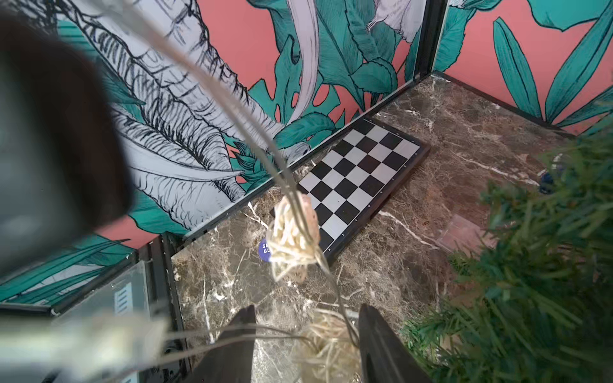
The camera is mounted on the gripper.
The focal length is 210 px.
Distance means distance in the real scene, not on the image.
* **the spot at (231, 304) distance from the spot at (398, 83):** 61.9 cm
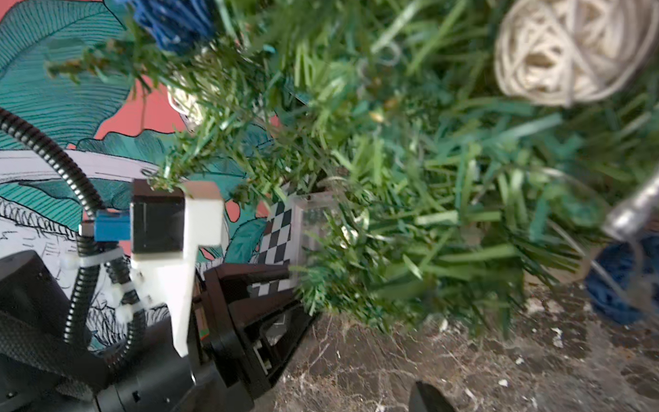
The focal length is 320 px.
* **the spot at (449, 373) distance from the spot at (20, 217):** 62.3 cm
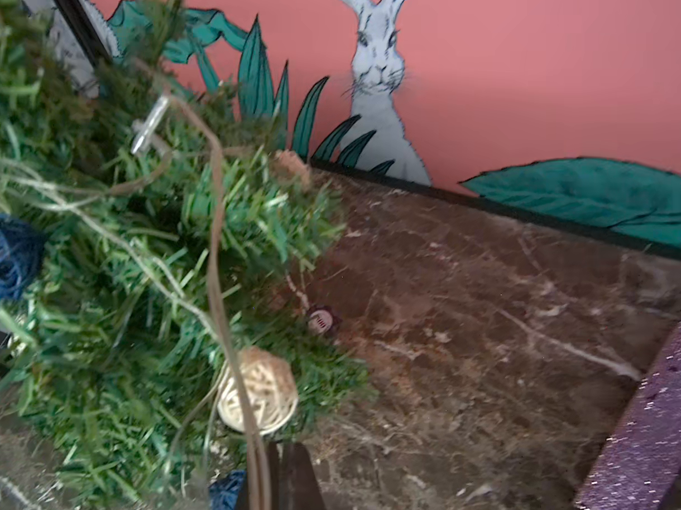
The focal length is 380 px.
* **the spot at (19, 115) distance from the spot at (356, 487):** 35.4 cm
